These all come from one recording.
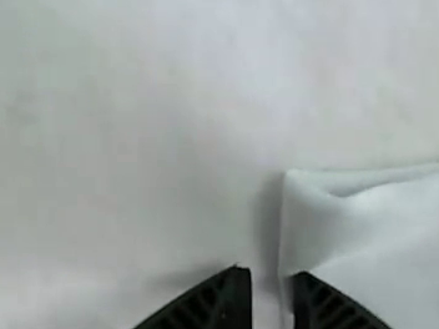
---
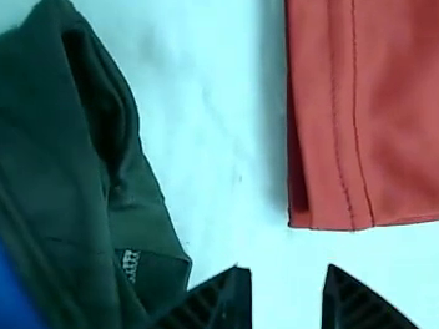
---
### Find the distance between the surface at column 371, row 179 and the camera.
18.1 cm.

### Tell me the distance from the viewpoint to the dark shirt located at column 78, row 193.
16.4 cm.

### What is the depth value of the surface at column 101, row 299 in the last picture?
17.8 cm.

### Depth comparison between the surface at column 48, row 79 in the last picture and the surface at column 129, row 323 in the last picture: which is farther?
The surface at column 129, row 323 in the last picture.

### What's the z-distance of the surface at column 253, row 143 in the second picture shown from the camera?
18.6 cm.

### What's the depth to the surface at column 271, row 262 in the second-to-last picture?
14.8 cm.

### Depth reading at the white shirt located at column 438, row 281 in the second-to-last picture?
14.4 cm.

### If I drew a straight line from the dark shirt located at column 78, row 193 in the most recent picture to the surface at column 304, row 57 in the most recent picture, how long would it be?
7.7 cm.

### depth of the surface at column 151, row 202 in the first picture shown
14.4 cm.

